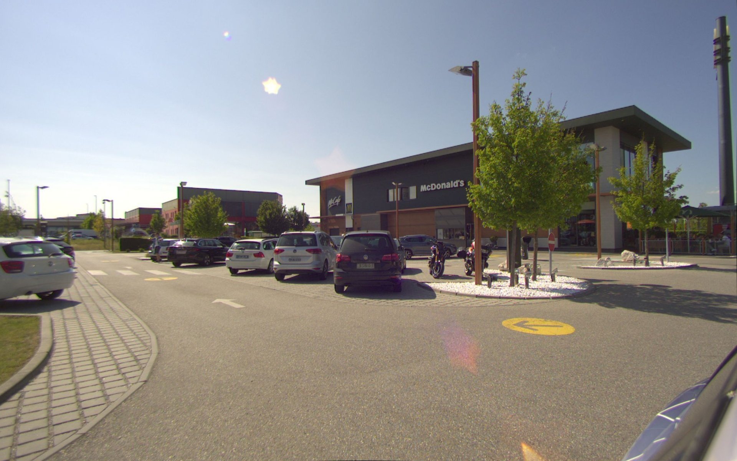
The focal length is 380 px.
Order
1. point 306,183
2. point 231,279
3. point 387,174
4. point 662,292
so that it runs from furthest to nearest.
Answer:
point 306,183, point 387,174, point 231,279, point 662,292

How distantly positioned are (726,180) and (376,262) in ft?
133

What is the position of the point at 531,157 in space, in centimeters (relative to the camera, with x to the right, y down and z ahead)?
(388, -153, 882)

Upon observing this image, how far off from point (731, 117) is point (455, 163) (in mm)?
23929

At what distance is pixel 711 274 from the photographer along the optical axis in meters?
12.3

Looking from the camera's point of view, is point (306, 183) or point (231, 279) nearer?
point (231, 279)

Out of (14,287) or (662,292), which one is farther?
(662,292)

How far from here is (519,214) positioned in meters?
9.22

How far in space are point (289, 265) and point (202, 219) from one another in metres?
21.8

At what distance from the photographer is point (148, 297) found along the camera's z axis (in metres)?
9.17

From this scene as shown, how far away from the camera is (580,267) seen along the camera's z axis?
1607 cm

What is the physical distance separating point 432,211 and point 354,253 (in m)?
31.1

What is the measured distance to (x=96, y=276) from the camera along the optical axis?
14.7 metres

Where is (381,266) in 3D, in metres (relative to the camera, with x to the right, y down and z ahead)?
(0.43, 0.93, 9.17)

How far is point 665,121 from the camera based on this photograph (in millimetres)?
28529

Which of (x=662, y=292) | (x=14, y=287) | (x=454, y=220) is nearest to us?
(x=14, y=287)

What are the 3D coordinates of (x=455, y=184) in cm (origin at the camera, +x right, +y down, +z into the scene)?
(885, -382, 3690)

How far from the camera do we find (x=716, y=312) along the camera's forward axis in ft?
22.4

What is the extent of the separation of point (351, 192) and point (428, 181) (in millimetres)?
13111

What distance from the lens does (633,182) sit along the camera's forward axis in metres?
15.7

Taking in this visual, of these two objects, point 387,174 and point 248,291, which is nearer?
point 248,291

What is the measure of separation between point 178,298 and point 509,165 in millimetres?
8436

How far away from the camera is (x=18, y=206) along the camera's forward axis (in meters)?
38.8
